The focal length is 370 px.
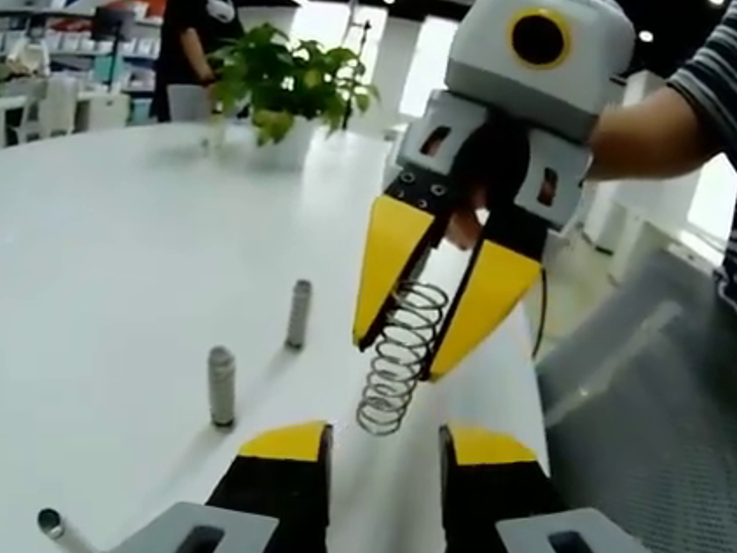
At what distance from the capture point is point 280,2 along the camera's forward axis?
13.819 feet

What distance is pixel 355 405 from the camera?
24.4 centimetres

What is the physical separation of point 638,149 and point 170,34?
5.062ft

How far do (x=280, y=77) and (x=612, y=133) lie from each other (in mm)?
669

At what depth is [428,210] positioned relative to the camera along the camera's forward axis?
0.398ft

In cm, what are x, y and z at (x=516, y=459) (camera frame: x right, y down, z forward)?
(3.6, 4.7, 8.0)

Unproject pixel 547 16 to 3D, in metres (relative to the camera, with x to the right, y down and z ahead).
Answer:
(0.073, -0.107, 0.112)

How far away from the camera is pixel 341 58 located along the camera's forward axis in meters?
0.69

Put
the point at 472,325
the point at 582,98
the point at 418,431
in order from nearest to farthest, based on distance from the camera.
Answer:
the point at 472,325, the point at 582,98, the point at 418,431

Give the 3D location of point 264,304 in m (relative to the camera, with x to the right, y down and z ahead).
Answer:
(-0.094, 0.026, 0.327)

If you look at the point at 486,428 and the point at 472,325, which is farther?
the point at 486,428

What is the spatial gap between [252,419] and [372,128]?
4.80 metres

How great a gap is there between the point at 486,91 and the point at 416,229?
0.297 ft

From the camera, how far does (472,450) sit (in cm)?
8.7

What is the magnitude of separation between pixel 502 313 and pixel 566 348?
0.852ft

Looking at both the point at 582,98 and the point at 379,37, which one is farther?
the point at 379,37

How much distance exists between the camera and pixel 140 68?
11.340 feet

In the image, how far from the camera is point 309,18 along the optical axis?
4.31m

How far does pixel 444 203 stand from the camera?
124 millimetres

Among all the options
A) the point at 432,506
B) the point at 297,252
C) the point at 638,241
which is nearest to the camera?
the point at 432,506

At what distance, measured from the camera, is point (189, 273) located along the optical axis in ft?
1.11

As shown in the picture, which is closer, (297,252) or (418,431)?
(418,431)

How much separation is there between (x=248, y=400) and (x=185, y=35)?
144.0 centimetres
